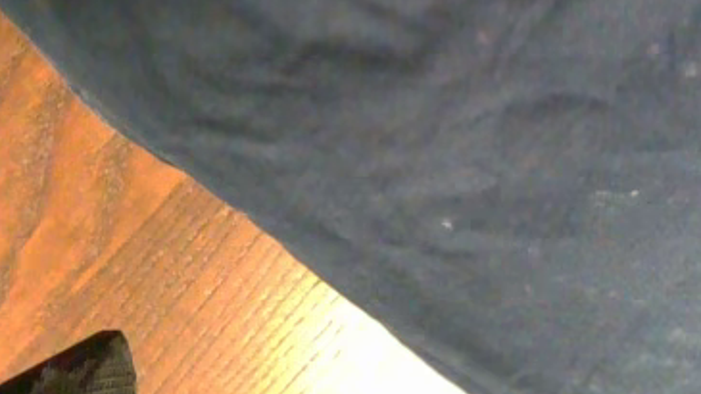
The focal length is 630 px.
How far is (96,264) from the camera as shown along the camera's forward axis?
0.21 m

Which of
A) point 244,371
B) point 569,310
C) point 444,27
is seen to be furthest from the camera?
point 244,371

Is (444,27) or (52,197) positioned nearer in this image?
(444,27)

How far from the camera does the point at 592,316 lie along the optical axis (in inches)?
7.63

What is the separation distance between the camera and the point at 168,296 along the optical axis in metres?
0.21

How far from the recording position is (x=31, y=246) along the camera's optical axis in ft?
0.69

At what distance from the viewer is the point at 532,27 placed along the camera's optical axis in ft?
0.55

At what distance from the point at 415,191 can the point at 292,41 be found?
0.06 metres

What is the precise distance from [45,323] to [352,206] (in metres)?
0.11

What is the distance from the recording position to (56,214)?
0.672 feet

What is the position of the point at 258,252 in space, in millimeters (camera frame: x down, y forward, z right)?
(17, 202, -28)

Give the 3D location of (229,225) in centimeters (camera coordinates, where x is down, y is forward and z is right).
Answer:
(0.8, 20.0, -3.6)

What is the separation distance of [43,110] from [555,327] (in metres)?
0.17

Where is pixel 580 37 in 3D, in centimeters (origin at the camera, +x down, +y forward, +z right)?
(-4.5, 16.8, 6.6)

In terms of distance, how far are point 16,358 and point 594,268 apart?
0.19 meters

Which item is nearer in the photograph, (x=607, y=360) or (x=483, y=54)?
(x=483, y=54)

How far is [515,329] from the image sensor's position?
0.20m

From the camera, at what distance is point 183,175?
19.7 cm

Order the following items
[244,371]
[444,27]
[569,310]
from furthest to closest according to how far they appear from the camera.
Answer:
[244,371]
[569,310]
[444,27]

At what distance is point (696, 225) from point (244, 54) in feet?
0.47

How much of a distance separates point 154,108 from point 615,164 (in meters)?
0.14

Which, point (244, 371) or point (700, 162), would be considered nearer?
point (700, 162)

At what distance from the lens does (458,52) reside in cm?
17.3
